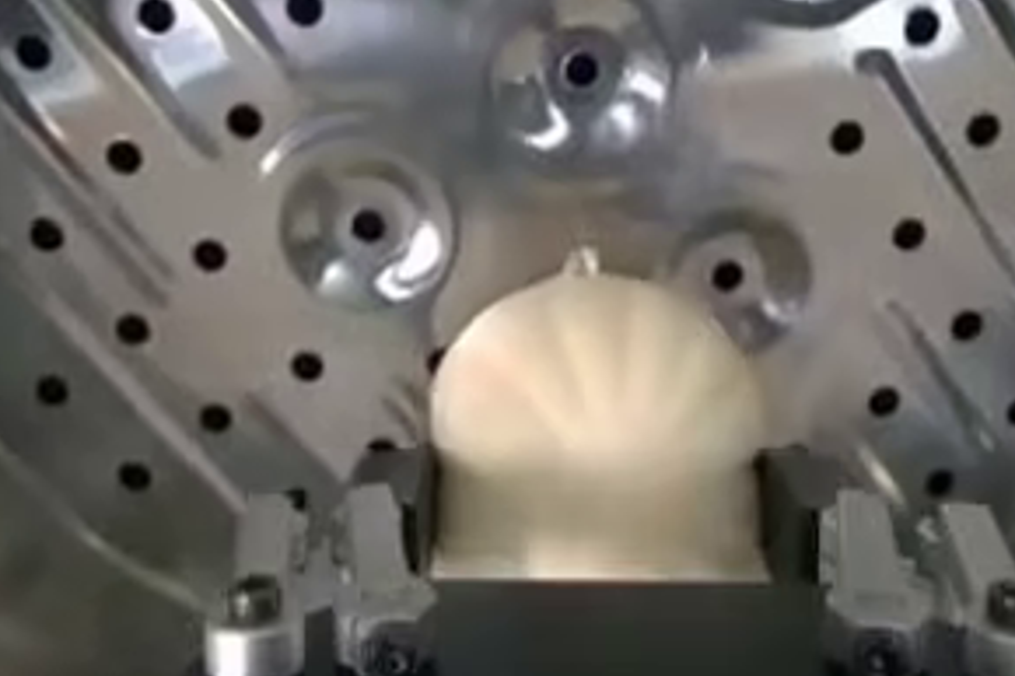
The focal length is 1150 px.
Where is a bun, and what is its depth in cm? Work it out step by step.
Pixel: (596, 446)
Edge pixels: (432, 415), (761, 415)
Apparent size = 761 − 432 = 329 px
Real size ≈ 6.5 cm
Depth = focal length × real size / apparent size = 1150 × 6.5 / 329 = 22.7 cm
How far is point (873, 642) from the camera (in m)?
0.147
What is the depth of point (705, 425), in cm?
22.1
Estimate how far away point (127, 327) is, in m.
0.230
